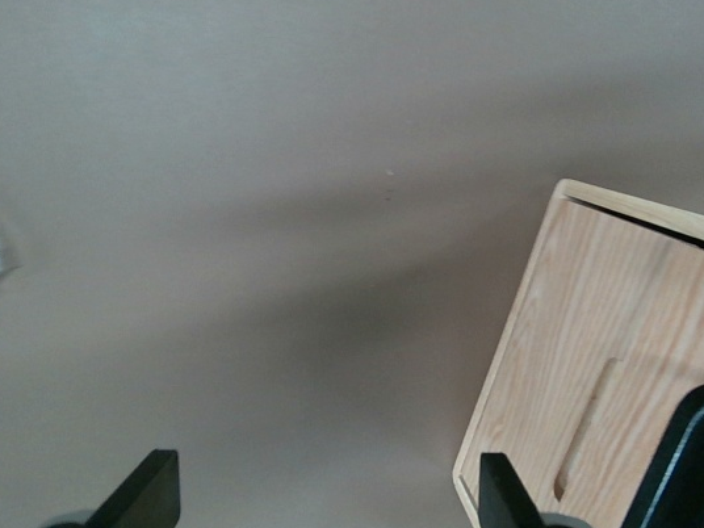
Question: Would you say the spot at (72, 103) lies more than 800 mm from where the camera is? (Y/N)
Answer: N

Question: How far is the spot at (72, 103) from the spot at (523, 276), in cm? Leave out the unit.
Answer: 40.8

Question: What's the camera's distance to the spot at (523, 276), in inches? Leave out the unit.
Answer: 19.2

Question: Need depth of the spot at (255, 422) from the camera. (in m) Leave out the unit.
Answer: 0.489

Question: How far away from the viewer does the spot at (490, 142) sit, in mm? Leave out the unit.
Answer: 442

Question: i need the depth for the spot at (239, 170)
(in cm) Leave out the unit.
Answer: 41.4

